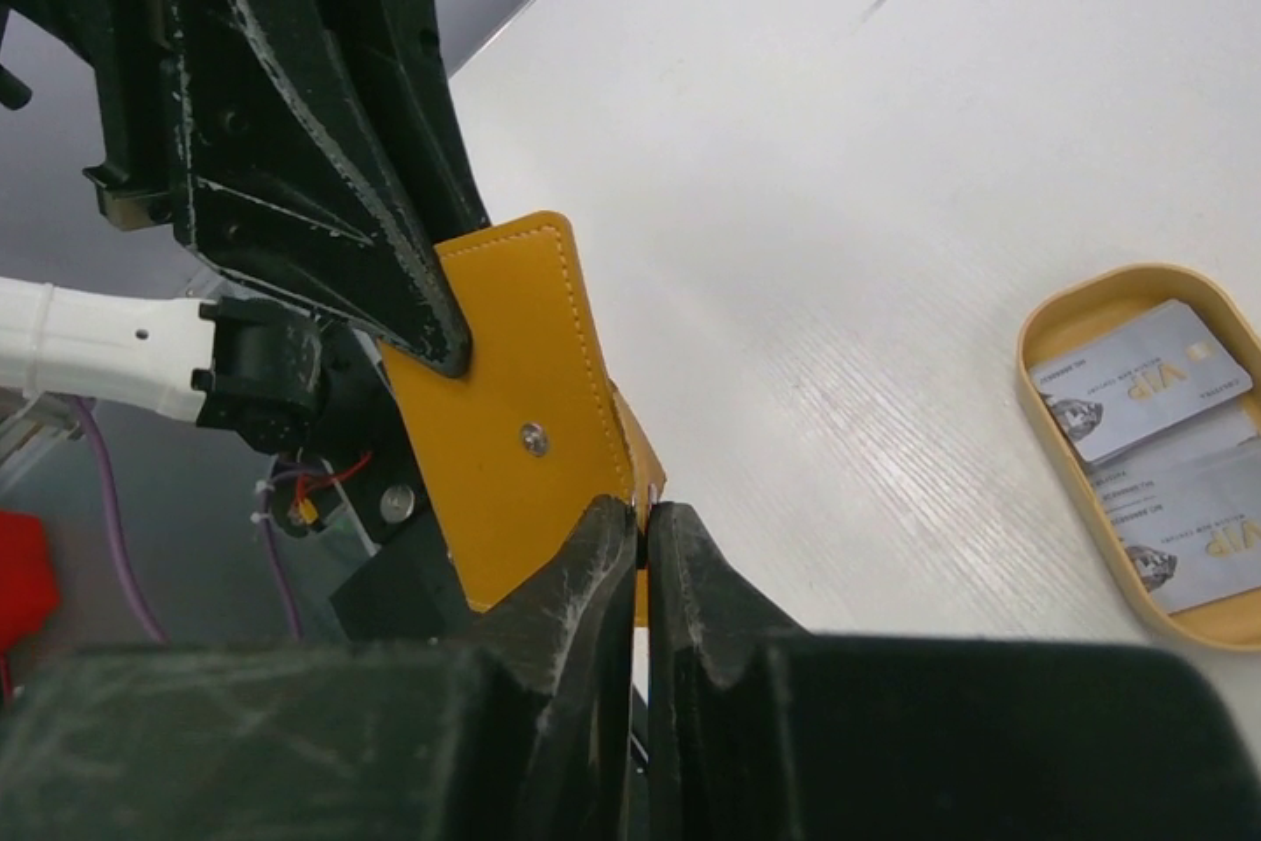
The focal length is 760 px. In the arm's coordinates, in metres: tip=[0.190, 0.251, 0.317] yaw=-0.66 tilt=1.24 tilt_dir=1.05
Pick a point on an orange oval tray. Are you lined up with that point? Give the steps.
Orange oval tray: at (1041, 335)
Where the gripper would land if lowered vertically: (853, 622)
Offset right in the image ≈ 0.116 m
Offset up in the image ≈ 0.149 m
Image right, in the arm's axes = (cos(yaw), sin(yaw)) = (cos(-0.66), sin(-0.66)) = (0.790, -0.613)
Image up, in the arm's axes = (-sin(yaw), cos(yaw)) = (0.613, 0.790)
Move = offset right × image right + offset up × image up = 0.116 × (0.790, -0.613) + 0.149 × (0.613, 0.790) = (0.183, 0.047) m
Goal = tip + move = (0.190, 0.251) + (0.183, 0.047) = (0.373, 0.298) m
Length of the move = √(0.183² + 0.047²) = 0.189 m
Lined up (within 0.02 m)? 0.189 ≥ 0.02, so no
